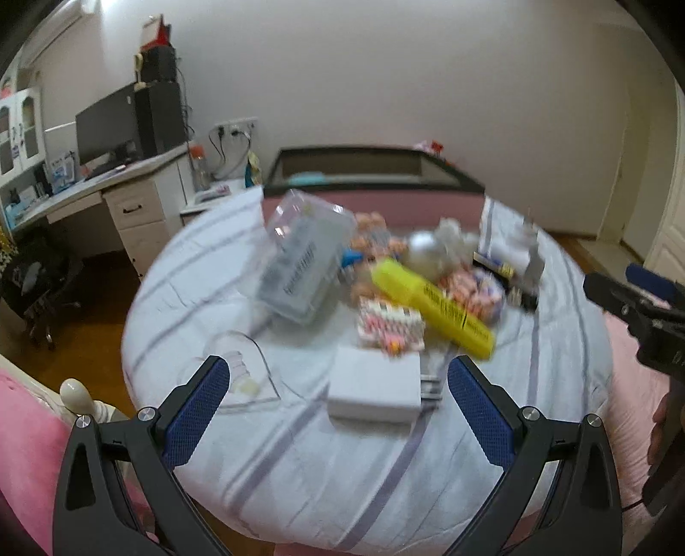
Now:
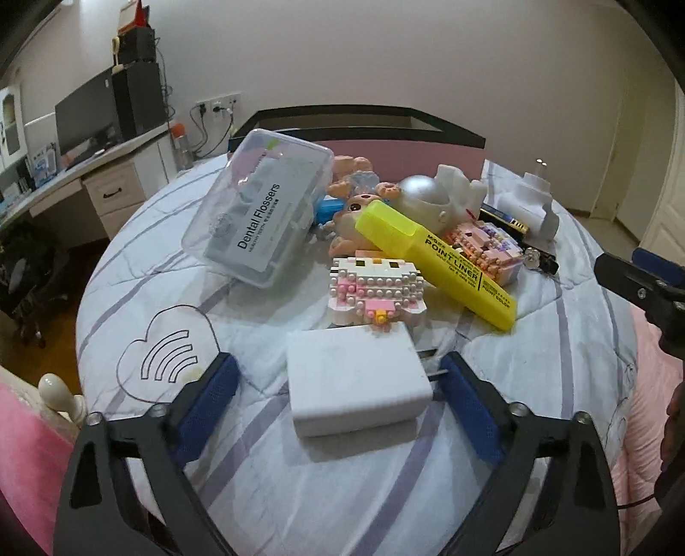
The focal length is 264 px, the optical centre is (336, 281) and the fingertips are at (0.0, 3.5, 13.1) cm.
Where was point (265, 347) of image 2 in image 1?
[304, 366]
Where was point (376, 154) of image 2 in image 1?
[389, 206]
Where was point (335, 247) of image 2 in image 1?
[354, 291]
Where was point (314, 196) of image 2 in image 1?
[340, 253]
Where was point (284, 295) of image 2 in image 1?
[316, 327]
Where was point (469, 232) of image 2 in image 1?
[461, 278]
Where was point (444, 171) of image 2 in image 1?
[443, 227]
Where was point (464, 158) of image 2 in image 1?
[465, 205]
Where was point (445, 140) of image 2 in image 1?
[449, 190]
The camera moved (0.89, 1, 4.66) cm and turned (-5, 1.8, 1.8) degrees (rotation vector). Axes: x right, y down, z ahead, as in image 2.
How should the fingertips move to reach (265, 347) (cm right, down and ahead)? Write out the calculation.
Same point in image 1: (304, 366)
Lens distortion: small
Without the rotation = (304, 366) rotated by (5, -1.8, -1.8) degrees = (299, 343)
Disparity in x = 299 - 265 = 34 px
Pixels from centre = 299 - 336 = -37 px
Depth = (focal length * move right - pixels from centre * move ahead) / disparity = (264 * 0.89 - (-37) * 4.66) / 34 = (234.96 - (-172.42)) / 34 = 407.38 / 34 = 12.0 cm
Right of the camera: about -3.4 cm
Down from the camera: about 3.2 cm
From the fingertips = (right, down, depth) - fingertips = (-3.4, 3.2, 12.0) - (0.0, 3.5, 13.1) = (-3.4, -0.3, -1.1) cm
Between the fingers? maybe
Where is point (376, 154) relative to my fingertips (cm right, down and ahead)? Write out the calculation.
Same point in image 1: (389, 206)
Lens distortion: too large to triangulate
Depth by eye: about 23.7 cm
Right of the camera: about 4.0 cm
Down from the camera: about -12.5 cm
From the fingertips = (right, down, depth) - fingertips = (4.0, -12.5, 23.7) - (0.0, 3.5, 13.1) = (4.0, -16.0, 10.6) cm
Between the fingers? no
